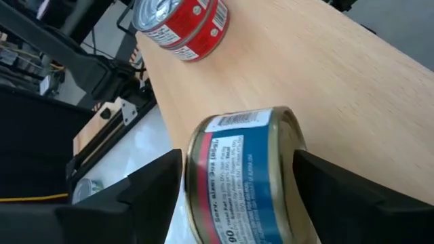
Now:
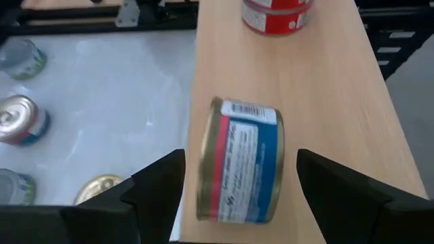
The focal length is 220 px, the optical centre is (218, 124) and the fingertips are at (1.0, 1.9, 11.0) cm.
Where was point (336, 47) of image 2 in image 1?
[267, 14]
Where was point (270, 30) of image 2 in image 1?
[202, 51]
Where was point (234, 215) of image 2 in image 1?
out of view
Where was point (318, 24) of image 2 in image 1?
[239, 9]
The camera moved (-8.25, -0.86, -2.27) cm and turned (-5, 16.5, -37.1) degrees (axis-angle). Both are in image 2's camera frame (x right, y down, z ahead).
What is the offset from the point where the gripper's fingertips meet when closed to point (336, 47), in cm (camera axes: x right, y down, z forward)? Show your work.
Same point in image 1: (267, 14)
Lens distortion: small
Without the rotation = (267, 14) rotated by (5, -16.5, 37.1) degrees = (268, 30)
Disparity in x = 268 - 336 = -68 px
Pixels from centre = 268 - 218 = 50 px
Depth = (focal length * move right - pixels from centre * move ahead) / disparity = (220 * (-8.25) - 50 * (-2.27)) / (-68) = (-1815 - (-113.5)) / (-68) = -1701.5 / (-68) = 25.0 cm
Right of the camera ≈ 13.5 cm
Down from the camera ≈ -8.9 cm
Offset = (right, down, depth) - fingertips = (13.5, -8.9, 25.0) - (1.0, 1.9, 11.0) = (12.5, -10.8, 14.0) cm
Would closing now pinch that exact spot? no
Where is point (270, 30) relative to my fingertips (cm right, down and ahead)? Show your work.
Same point in image 1: (202, 51)
Lens distortion: small
Without the rotation = (202, 51) rotated by (5, -16.5, 37.1) degrees = (197, 13)
Disparity in x = 197 - 270 = -73 px
Pixels from centre = 197 - 218 = -21 px
Depth = (focal length * move right - pixels from centre * move ahead) / disparity = (220 * (-8.25) - (-21) * (-2.27)) / (-73) = (-1815 - 47.67) / (-73) = -1862.67 / (-73) = 25.5 cm
Right of the camera = (x - centre x) * depth / focal length = (270 - 218) * 25.5 / 220 = 6.0 cm
Down from the camera = (y - centre y) * depth / focal length = (30 - 124) * 25.5 / 220 = -10.9 cm
Offset = (right, down, depth) - fingertips = (6.0, -10.9, 25.5) - (1.0, 1.9, 11.0) = (5.0, -12.8, 14.5) cm
Would closing now pinch that exact spot? no
